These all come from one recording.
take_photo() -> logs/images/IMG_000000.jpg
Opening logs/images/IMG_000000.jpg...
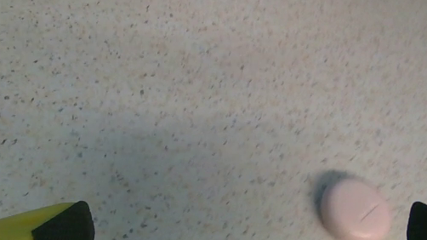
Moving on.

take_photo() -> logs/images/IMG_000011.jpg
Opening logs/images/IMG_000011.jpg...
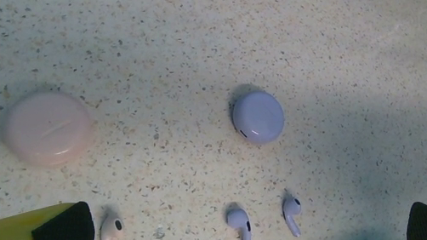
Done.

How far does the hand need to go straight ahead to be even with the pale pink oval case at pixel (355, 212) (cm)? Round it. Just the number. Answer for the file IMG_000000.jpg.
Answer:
10
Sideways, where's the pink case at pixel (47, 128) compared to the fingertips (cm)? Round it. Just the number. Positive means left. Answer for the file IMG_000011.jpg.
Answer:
+13
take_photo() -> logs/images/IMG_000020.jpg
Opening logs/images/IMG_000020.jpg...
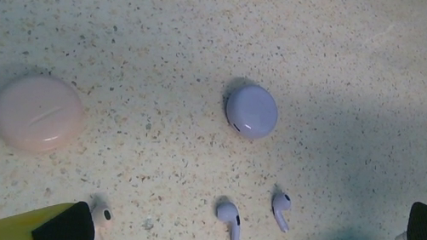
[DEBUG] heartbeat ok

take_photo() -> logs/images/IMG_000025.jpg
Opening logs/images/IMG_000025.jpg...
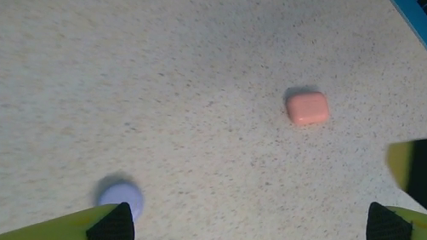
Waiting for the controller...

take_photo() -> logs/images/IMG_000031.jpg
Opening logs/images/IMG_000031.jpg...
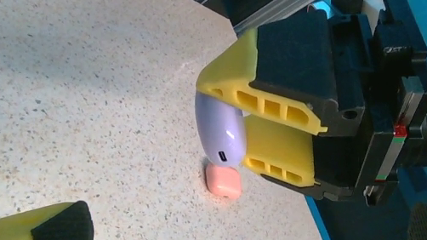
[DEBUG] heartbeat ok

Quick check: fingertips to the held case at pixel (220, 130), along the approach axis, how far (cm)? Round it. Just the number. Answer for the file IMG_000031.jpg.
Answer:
7
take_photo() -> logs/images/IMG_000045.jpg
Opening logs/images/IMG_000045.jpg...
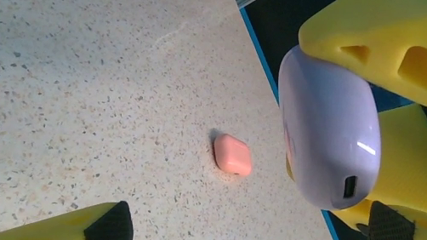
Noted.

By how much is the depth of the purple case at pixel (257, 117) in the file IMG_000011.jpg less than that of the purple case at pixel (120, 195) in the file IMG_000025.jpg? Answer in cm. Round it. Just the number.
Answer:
7
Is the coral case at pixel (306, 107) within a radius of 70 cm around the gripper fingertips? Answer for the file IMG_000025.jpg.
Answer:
Yes.
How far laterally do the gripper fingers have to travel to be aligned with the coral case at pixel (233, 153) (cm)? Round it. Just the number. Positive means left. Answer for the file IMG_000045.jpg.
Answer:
+2
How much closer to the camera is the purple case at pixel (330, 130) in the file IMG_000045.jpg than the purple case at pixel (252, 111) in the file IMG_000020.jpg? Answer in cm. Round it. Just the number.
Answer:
21
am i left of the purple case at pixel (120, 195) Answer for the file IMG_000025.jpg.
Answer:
No.
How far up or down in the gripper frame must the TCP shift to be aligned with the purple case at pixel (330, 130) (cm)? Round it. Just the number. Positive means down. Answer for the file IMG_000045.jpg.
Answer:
-3
